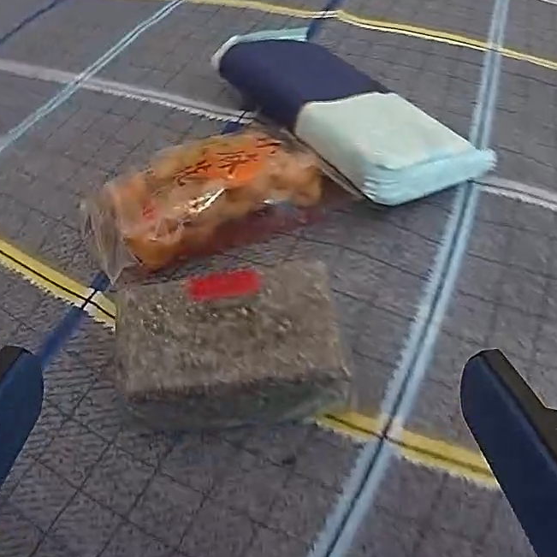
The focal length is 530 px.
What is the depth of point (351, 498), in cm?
12.1
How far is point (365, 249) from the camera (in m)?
0.179
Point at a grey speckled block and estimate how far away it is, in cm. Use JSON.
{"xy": [245, 346], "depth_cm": 12.9}
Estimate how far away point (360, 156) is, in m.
0.173
